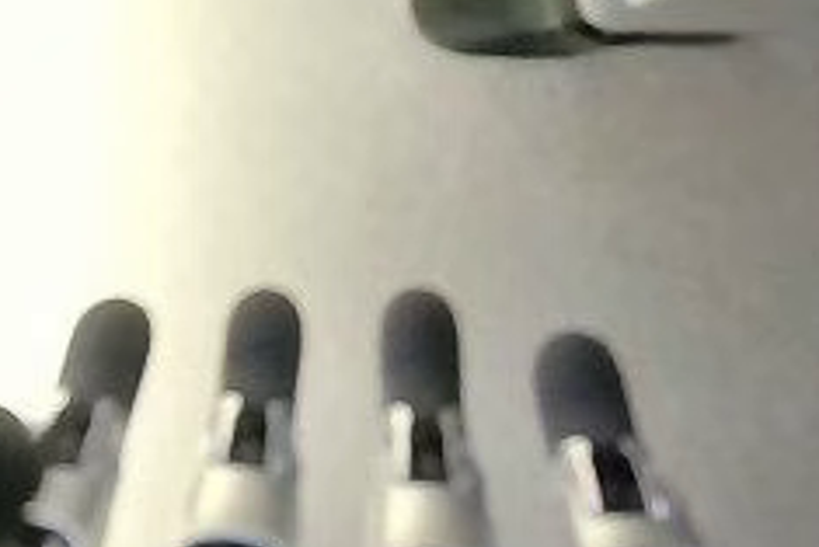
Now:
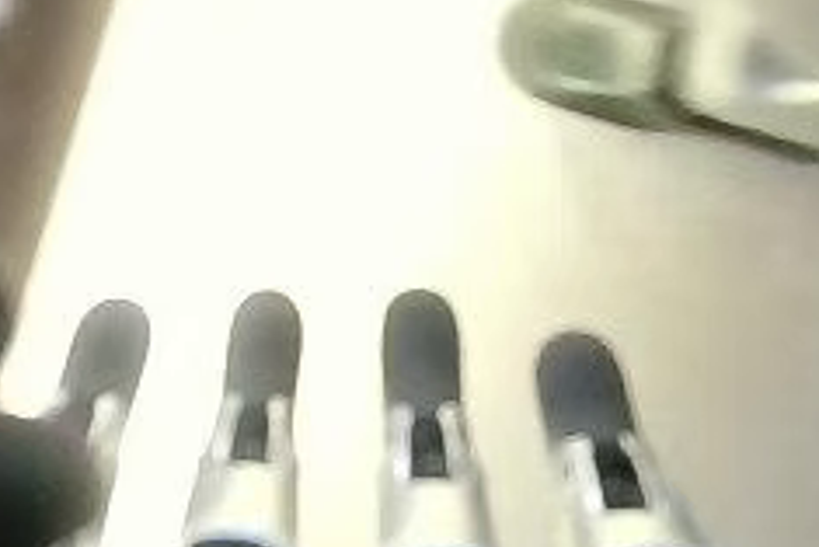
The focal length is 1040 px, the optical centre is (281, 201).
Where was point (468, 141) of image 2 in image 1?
[174, 93]
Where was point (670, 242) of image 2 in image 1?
[359, 128]
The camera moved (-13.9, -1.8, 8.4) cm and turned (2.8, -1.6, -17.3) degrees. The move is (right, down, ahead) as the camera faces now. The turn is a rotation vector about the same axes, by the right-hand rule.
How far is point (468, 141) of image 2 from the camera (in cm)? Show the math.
Match in image 1: (174, 93)
Lens distortion: small
Corrected for the turn = (174, 93) rotated by (-2.8, 1.6, 17.3) degrees = (232, 121)
Parallax in x = 232 − 468 = -236 px
Pixels from centre = 232 − 281 = -49 px
Depth = (focal length × move right − pixels from centre × move ahead) / parallax = (1040 × (-13.9) − (-49) × 8.4) / (-236) = (-14456 − (-411.6)) / (-236) = -14044.4 / (-236) = 59.5 cm
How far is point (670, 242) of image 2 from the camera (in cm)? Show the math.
Match in image 1: (359, 128)
Lens distortion: small
Corrected for the turn = (359, 128) rotated by (-2.8, 1.6, 17.3) degrees = (398, 209)
Parallax in x = 398 − 670 = -272 px
Pixels from centre = 398 − 281 = 117 px
Depth = (focal length × move right − pixels from centre × move ahead) / parallax = (1040 × (-13.9) − 117 × 8.4) / (-272) = (-14456 − 982.8) / (-272) = -15438.8 / (-272) = 56.8 cm
